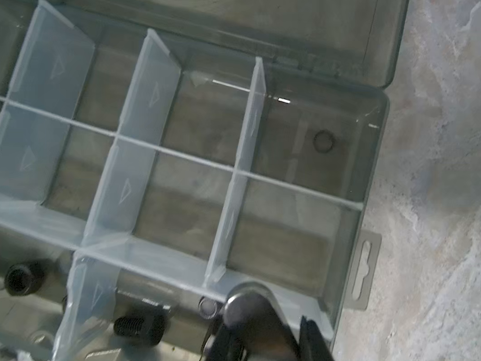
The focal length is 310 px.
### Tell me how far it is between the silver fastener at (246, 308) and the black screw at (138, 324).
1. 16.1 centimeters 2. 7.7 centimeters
1

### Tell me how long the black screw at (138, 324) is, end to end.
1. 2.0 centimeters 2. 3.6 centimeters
2

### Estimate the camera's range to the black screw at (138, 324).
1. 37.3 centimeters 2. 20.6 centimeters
2

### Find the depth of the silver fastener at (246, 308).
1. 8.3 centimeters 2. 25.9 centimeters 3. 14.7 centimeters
1

